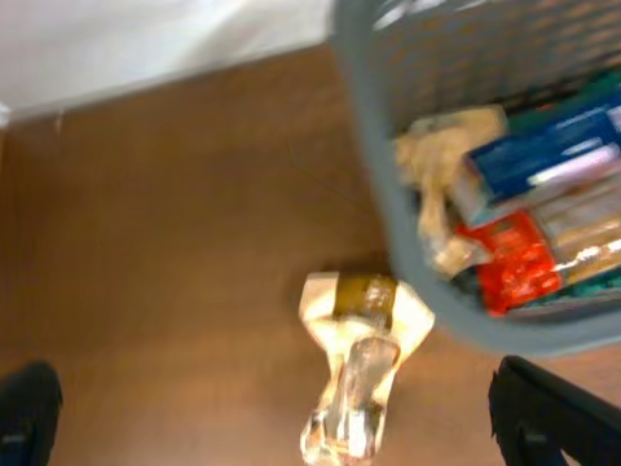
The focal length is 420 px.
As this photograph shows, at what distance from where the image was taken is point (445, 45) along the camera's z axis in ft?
1.312

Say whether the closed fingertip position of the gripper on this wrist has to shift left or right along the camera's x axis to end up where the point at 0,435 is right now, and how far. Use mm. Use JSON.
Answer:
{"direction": "left", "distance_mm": 50}

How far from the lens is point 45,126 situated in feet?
2.296

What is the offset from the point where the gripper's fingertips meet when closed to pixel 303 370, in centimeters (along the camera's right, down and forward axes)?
(-0.3, 13.3, 41.4)

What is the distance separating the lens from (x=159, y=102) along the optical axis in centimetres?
67.0

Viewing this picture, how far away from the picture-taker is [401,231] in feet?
0.834

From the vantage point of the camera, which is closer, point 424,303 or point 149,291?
point 424,303

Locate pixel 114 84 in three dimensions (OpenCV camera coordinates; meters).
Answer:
(-0.325, -0.246, 0.677)

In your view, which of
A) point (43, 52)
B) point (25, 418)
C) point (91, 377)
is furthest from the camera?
point (43, 52)

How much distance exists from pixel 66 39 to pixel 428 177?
0.537m

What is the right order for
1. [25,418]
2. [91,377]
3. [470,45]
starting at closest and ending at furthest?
[25,418] < [470,45] < [91,377]

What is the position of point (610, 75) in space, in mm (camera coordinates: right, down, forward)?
(320, -168, 463)

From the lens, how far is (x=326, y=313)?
479mm

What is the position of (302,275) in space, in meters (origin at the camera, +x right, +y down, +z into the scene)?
(-0.011, 0.054, 0.545)

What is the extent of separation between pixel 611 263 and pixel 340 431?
0.307 metres

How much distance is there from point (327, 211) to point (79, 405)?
0.422 metres

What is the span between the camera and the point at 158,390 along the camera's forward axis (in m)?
0.530

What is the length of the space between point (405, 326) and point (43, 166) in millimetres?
626

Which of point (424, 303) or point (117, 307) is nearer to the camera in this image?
point (424, 303)

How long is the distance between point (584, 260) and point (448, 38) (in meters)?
0.242

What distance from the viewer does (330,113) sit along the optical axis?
610 mm

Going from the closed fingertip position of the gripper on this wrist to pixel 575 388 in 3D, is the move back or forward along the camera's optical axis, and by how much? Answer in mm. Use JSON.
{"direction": "back", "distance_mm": 17}

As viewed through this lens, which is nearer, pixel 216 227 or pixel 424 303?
pixel 424 303

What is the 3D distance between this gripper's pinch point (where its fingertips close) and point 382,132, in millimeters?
211

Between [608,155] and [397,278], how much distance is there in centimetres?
24.5

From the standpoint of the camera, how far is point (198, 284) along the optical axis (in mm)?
565

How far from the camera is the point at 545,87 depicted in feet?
1.626
